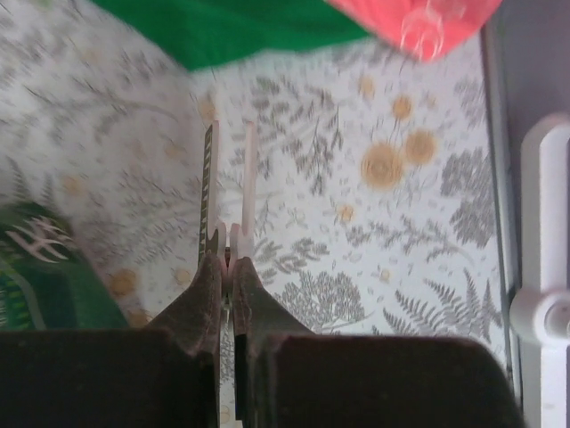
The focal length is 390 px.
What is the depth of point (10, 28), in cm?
26.8
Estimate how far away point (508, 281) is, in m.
0.363
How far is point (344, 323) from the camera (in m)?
0.328
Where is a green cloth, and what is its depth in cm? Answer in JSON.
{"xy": [210, 31], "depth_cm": 27.8}
